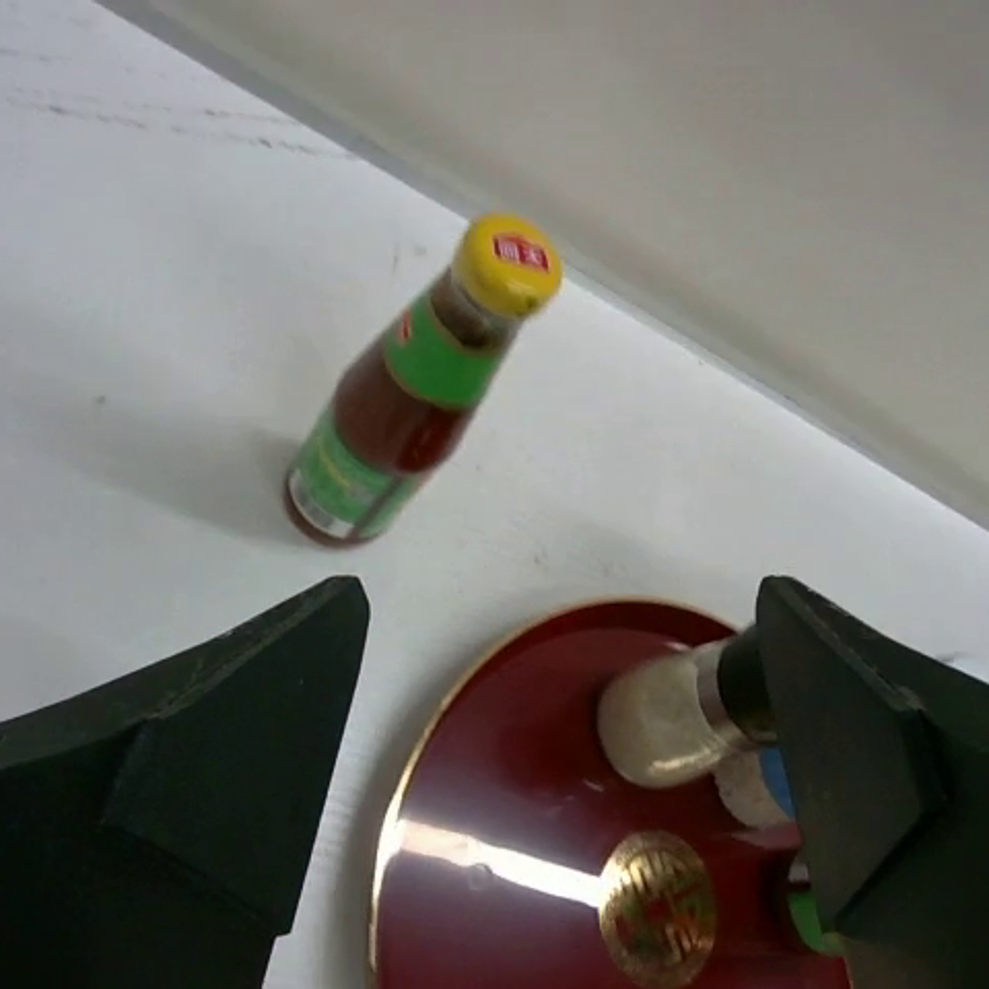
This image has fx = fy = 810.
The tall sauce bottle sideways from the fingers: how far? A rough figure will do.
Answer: Left 58 millimeters.
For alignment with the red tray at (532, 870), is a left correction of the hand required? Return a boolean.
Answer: True
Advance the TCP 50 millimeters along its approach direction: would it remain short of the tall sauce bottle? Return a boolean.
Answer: True
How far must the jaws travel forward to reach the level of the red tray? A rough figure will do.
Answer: 21 millimeters.
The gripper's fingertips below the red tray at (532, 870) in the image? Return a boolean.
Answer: False.
